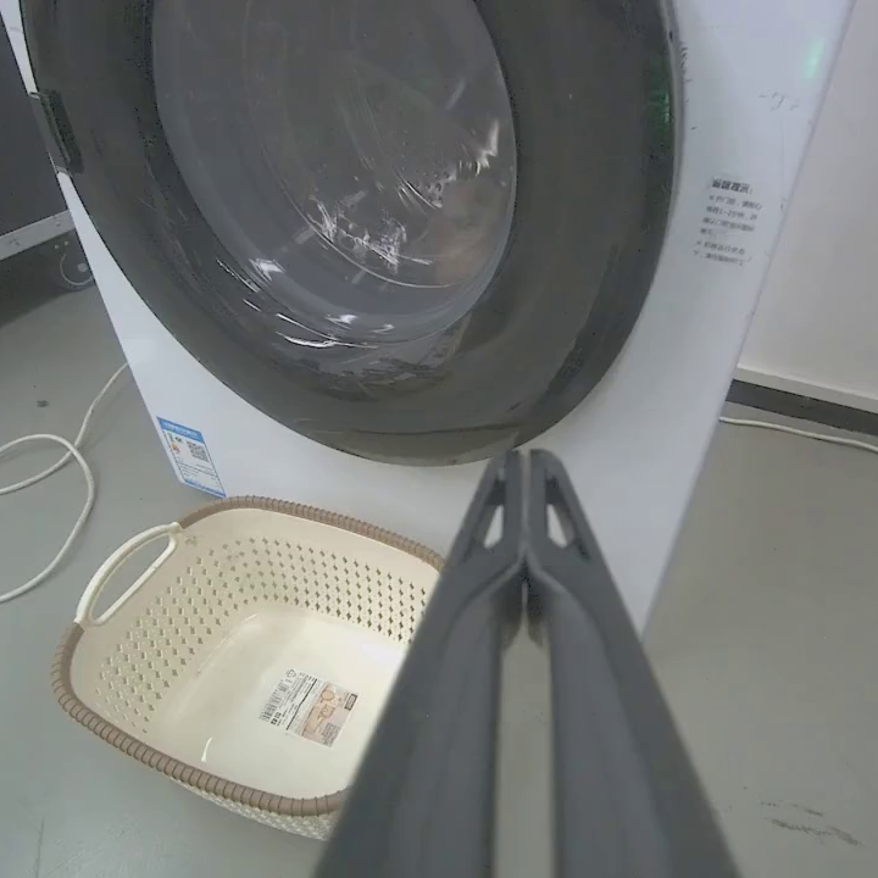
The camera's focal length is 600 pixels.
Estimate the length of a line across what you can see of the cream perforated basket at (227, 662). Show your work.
True size ≈ 25.5 cm
Edge pixels: (177, 782), (294, 504)
Size in pixels = √((294 - 177)² + (782 - 504)²) = 302 px
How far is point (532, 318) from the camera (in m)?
0.382
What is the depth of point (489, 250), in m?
0.416
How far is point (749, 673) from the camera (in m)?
0.638
